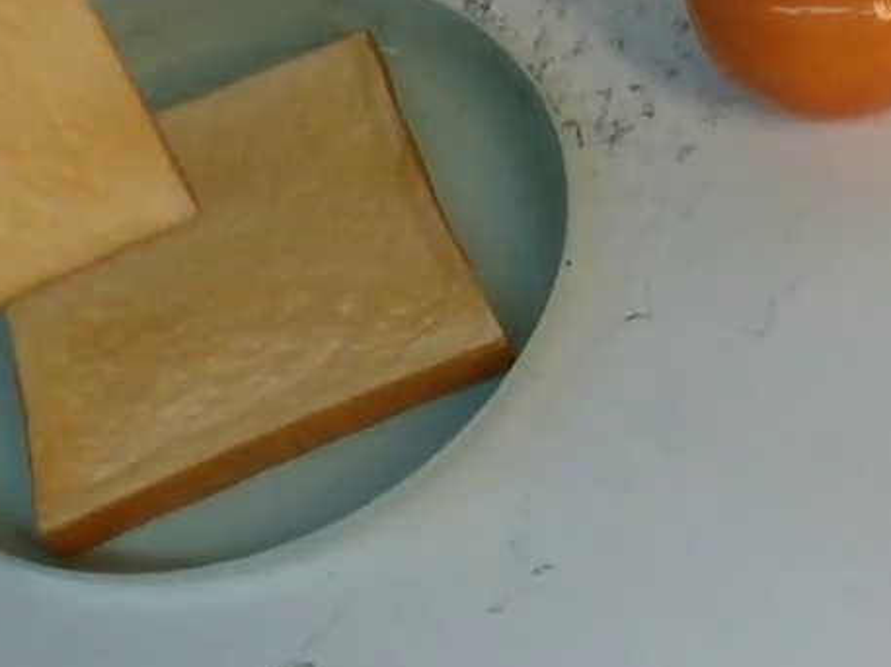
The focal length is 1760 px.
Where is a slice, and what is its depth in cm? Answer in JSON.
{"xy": [260, 334], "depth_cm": 42.2}
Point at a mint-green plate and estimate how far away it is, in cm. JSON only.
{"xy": [209, 32], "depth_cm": 51.5}
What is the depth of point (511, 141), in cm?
48.2
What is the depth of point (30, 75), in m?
0.348
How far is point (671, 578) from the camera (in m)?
0.407
